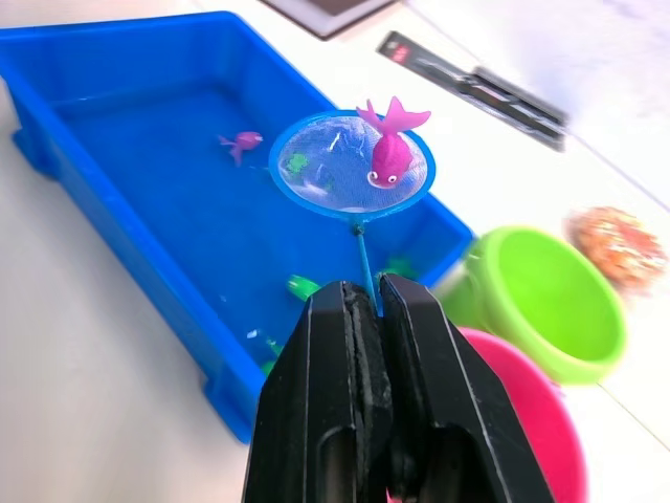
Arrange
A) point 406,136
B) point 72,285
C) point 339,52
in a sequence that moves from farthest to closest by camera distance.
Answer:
point 339,52, point 72,285, point 406,136

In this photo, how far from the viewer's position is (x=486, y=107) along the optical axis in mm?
583

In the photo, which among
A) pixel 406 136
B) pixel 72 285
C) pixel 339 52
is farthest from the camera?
pixel 339 52

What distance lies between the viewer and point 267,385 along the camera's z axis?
0.212 ft

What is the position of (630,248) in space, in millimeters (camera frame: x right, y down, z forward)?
(328, -1, 448)

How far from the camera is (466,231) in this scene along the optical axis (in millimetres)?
288

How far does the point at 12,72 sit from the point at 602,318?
1.351 feet

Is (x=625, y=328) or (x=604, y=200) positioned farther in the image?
(x=604, y=200)

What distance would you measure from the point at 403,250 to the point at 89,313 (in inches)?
8.51

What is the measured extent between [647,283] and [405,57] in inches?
16.64

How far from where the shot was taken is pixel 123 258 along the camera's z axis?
0.253 m

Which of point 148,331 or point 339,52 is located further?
point 339,52

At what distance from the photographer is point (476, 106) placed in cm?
58.1

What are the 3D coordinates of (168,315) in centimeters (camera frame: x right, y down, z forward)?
(-9.9, 3.9, 24.0)

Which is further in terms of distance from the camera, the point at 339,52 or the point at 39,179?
the point at 339,52

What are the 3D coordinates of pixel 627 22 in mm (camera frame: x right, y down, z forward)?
(412, -321, 568)

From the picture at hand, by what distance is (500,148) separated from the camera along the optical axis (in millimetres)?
544

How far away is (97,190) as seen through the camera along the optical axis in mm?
207

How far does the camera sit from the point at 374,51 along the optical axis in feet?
1.848

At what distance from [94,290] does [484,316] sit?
0.814 ft

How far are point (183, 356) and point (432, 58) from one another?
56.6cm

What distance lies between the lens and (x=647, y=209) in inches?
22.67

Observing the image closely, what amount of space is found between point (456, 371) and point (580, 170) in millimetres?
630
